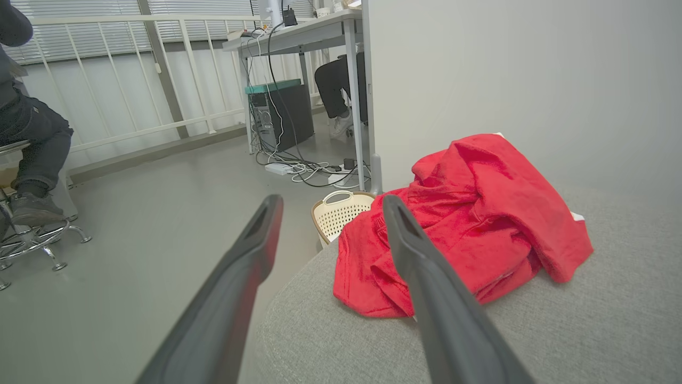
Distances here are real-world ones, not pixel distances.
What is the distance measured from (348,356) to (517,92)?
728 millimetres

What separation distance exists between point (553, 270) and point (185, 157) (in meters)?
2.570

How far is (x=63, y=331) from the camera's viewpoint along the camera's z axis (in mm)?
781

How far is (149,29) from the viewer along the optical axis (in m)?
1.861

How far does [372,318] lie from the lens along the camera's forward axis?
0.248 meters

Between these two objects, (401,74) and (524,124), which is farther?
(401,74)

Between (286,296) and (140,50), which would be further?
(140,50)

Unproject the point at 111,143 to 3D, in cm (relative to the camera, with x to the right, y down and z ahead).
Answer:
(-176.1, -31.8, 195.8)

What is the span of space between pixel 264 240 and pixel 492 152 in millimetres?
307

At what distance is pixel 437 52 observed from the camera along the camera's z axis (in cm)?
74.3

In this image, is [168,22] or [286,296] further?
[168,22]

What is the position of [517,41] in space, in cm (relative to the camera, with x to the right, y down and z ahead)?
(42.7, -34.6, 61.7)

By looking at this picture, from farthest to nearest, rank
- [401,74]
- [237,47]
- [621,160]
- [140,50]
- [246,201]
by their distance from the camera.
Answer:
[140,50] → [237,47] → [246,201] → [401,74] → [621,160]

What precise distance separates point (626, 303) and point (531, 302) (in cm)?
7.7

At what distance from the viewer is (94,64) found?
172.8 cm

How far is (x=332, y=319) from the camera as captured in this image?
25.3cm

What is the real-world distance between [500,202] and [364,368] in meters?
0.196

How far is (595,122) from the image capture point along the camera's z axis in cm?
57.5

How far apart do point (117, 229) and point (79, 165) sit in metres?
1.051

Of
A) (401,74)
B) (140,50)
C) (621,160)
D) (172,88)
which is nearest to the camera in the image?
(621,160)

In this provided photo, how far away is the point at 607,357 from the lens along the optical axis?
18.2cm

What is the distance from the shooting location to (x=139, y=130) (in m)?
2.057

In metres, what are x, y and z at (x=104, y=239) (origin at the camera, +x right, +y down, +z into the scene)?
(-1.148, 0.267, 1.238)
